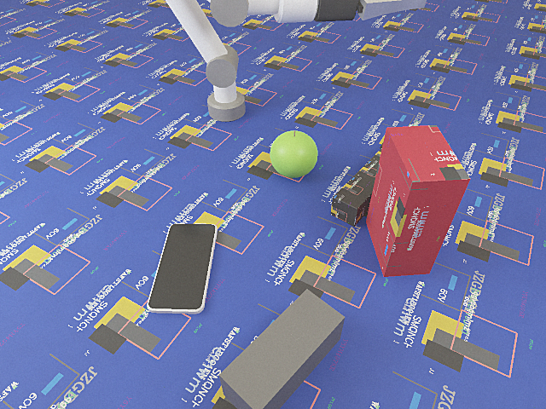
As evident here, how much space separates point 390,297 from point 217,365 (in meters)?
0.228

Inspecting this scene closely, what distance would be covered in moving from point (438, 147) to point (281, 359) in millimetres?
288

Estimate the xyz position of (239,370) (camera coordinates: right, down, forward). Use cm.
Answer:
(-3.3, 16.4, 40.7)

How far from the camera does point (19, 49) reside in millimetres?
1055

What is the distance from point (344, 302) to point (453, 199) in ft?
0.594

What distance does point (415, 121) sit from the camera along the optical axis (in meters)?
0.806

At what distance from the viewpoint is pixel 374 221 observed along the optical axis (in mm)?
573

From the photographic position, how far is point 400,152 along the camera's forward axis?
18.17 inches

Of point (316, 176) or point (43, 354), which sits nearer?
point (43, 354)

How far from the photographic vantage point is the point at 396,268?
1.751ft

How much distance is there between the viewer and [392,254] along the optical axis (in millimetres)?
511

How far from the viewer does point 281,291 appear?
20.89 inches

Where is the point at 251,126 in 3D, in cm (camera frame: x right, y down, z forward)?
(-4.2, -15.1, 79.9)

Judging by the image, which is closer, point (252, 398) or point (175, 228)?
point (252, 398)

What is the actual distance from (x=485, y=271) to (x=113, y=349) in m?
0.480

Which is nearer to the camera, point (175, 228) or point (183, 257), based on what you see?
point (183, 257)

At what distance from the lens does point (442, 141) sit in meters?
0.476
